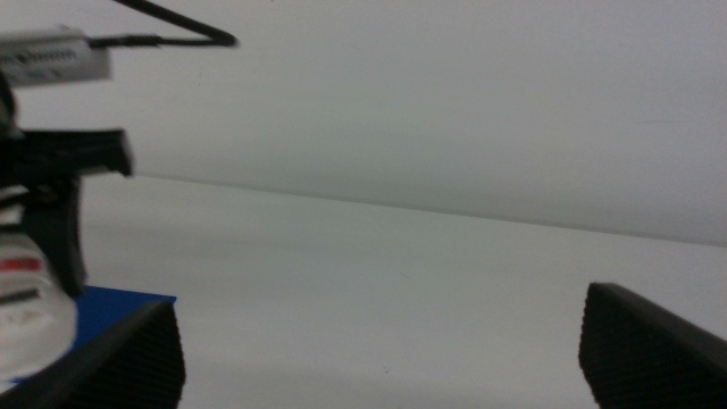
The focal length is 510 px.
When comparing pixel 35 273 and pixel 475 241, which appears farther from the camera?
pixel 475 241

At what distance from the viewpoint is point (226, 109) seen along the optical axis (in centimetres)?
63.3

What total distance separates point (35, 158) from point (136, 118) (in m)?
0.407

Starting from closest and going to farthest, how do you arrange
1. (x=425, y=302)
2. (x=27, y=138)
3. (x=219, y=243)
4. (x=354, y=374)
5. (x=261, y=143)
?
1. (x=27, y=138)
2. (x=354, y=374)
3. (x=425, y=302)
4. (x=219, y=243)
5. (x=261, y=143)

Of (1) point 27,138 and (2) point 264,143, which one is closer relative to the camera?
(1) point 27,138

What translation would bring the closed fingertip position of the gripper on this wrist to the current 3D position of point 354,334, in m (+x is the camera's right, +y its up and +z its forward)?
(-0.008, -0.072, 0.301)

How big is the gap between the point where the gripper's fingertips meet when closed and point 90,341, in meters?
0.062

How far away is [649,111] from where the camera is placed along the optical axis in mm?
615

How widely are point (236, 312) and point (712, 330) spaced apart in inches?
17.11

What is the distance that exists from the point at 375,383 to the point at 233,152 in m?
0.384

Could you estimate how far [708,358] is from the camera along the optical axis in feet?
0.287

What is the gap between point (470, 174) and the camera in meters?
0.662

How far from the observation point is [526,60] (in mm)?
595

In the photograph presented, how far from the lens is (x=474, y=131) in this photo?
0.636 meters

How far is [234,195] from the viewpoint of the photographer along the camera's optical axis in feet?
1.998

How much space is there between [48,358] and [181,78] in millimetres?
413

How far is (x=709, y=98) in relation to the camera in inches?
23.77

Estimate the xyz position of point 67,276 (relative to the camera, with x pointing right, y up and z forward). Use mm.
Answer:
(-157, -38, 281)

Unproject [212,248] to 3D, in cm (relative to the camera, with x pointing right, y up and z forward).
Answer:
(-14.0, -4.0, 50.4)

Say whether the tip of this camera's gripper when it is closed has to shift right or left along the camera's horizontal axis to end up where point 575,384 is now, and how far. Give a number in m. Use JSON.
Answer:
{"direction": "right", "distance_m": 0.162}

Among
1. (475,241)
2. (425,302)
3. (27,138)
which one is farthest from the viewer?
(475,241)

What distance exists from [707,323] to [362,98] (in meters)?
0.427

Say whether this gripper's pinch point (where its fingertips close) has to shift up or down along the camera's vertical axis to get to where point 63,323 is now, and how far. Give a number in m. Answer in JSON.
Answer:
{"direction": "down", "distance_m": 0.032}

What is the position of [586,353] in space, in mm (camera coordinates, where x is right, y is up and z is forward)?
(55, -35, 123)

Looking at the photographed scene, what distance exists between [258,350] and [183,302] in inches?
3.31

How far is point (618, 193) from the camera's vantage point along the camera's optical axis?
66.3cm
